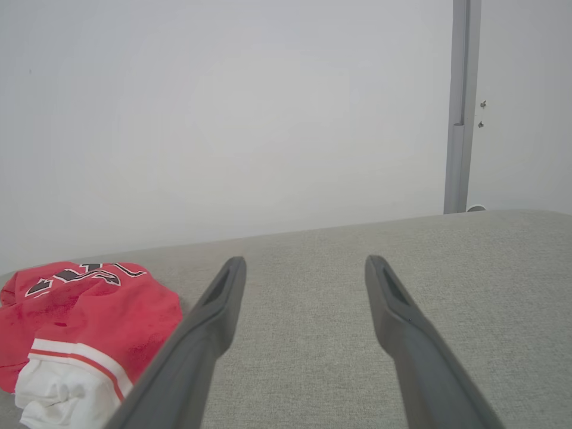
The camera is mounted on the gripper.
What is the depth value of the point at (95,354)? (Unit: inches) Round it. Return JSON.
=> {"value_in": 10}
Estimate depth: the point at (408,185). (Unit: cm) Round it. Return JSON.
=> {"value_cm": 60}
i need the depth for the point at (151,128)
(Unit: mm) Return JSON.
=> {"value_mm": 601}
